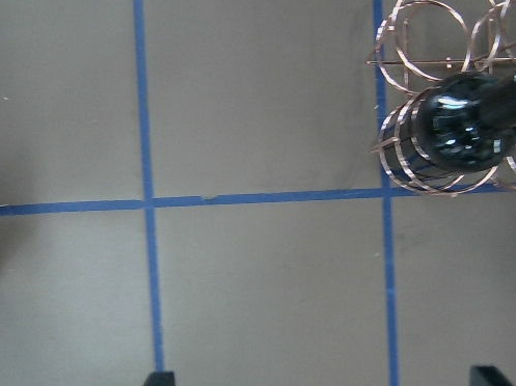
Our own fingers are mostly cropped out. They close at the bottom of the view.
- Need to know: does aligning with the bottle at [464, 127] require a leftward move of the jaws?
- Nope.
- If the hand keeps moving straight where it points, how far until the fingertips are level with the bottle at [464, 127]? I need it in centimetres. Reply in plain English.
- Measured along the approach axis, the fingertips are short of the bottle at [464, 127] by 17 centimetres.
